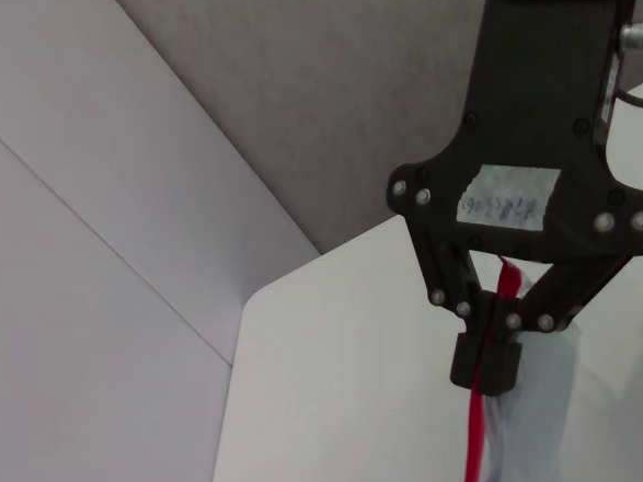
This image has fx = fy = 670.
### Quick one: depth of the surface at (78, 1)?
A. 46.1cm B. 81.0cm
B

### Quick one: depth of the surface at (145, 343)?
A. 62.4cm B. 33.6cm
A

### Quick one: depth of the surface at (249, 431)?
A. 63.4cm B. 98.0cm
A

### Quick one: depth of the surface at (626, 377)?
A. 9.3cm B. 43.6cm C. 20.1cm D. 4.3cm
B

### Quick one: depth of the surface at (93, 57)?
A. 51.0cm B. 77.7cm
B

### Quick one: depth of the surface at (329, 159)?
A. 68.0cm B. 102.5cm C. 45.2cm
B

